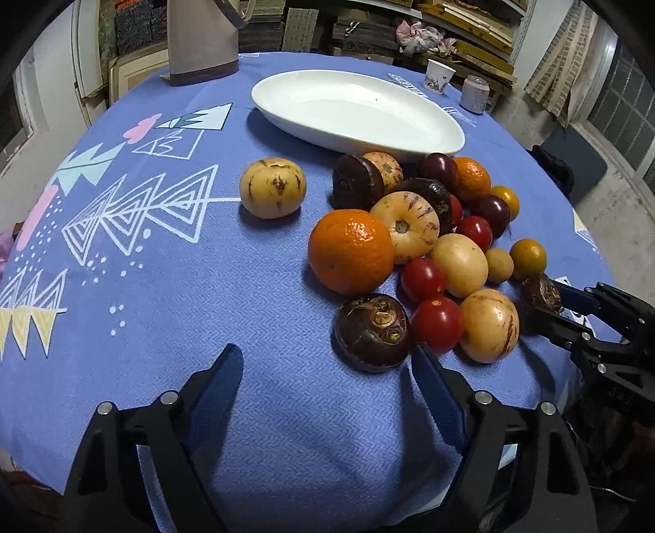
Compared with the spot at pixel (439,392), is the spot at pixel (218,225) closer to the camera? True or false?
false
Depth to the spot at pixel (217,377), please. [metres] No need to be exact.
The picture puts the spot at pixel (217,377) at a depth of 0.08 m.
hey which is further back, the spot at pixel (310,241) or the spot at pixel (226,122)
In terms of distance to the camera, between the spot at pixel (310,241) and the spot at pixel (226,122) the larger belongs to the spot at pixel (226,122).
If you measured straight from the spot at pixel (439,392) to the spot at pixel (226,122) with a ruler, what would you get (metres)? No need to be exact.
Between the spot at pixel (439,392) and the spot at pixel (226,122), the distance is 0.32 m.
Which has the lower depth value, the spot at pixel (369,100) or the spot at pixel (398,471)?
Between the spot at pixel (369,100) and the spot at pixel (398,471), the one closer to the camera is the spot at pixel (398,471).
